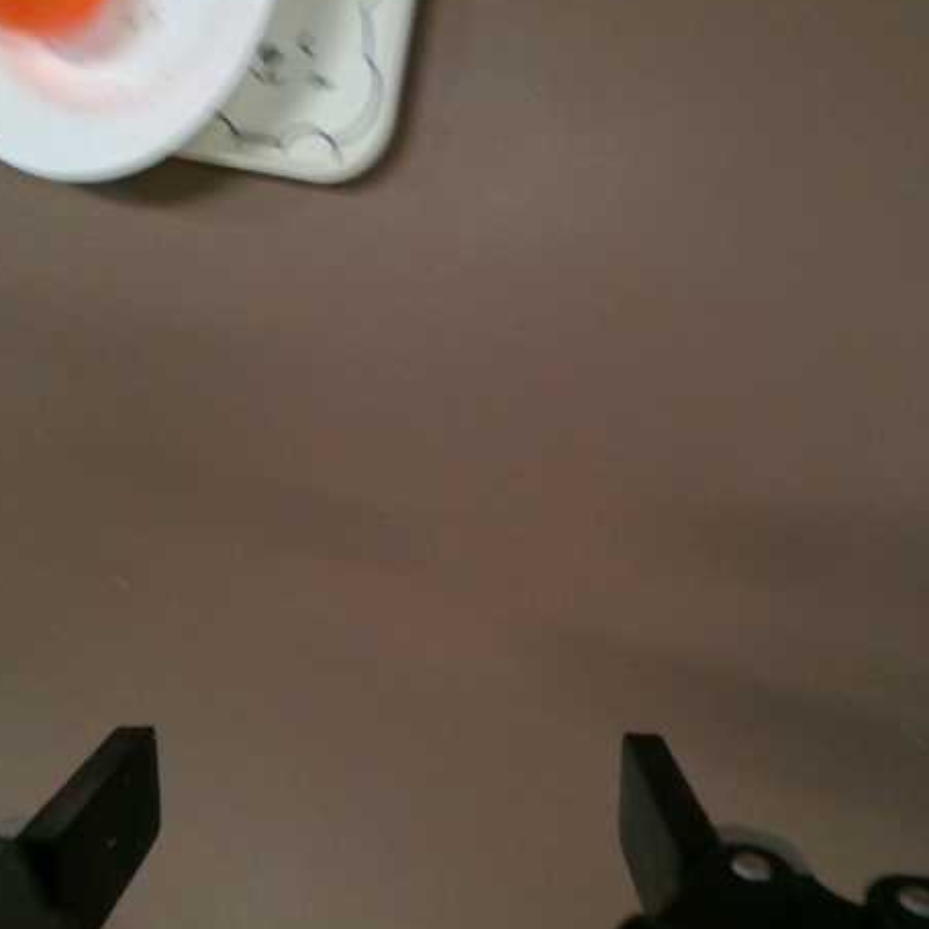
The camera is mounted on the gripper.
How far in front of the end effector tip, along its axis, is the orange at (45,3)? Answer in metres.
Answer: The orange at (45,3) is 0.245 m ahead.
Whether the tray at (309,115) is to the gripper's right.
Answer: no
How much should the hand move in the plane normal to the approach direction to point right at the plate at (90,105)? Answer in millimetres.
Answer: It's 170 mm to the left and 215 mm up.
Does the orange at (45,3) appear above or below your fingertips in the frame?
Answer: The orange at (45,3) appears above the fingertips in the frame.
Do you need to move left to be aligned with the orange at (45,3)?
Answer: yes
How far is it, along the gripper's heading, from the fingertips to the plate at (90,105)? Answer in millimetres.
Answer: Estimated 267 mm.
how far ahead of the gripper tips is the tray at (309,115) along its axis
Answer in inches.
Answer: Roughly 9.2 in ahead of the tips.
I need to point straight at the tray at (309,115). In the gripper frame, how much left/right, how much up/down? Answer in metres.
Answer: The in-plane displacement from the gripper axis to the tray at (309,115) amounts to 0.053 m to the left and 0.200 m up.
